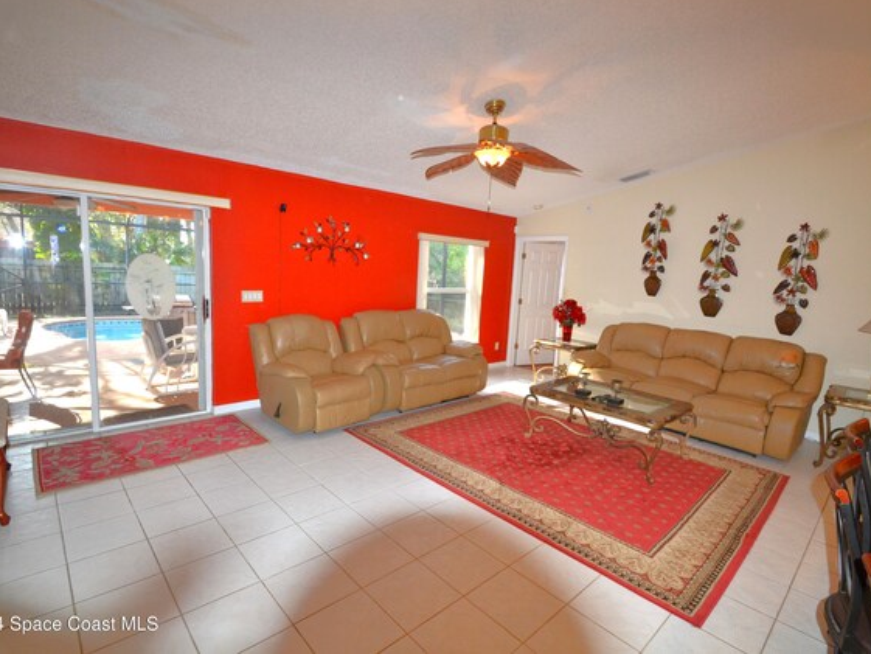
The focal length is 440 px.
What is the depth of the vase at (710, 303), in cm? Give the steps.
Opposite edges: (710, 289), (710, 318)
Real span ≈ 32.3 cm
Span in pixels = 318 − 289 = 29 px
Distance from the camera = focal length × real span ÷ span in pixels = 440 × 32.3 ÷ 29 = 490.1 cm
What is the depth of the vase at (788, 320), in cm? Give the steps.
Opposite edges: (777, 331), (799, 313)
Real span ≈ 28.6 cm
Span in pixels = √((799 − 777)² + (331 − 313)²) = 28 px
Distance from the camera = focal length × real span ÷ span in pixels = 440 × 28.6 ÷ 28 = 449.4 cm
